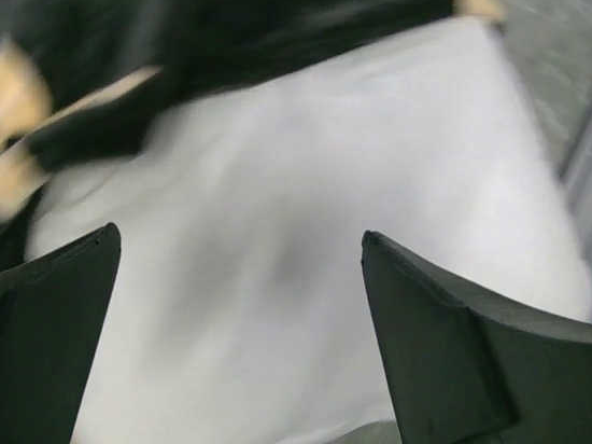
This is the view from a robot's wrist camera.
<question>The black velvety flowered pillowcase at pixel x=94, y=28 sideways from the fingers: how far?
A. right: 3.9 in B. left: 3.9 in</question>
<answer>B. left: 3.9 in</answer>
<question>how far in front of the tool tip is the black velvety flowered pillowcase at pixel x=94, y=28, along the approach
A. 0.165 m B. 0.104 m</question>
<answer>A. 0.165 m</answer>
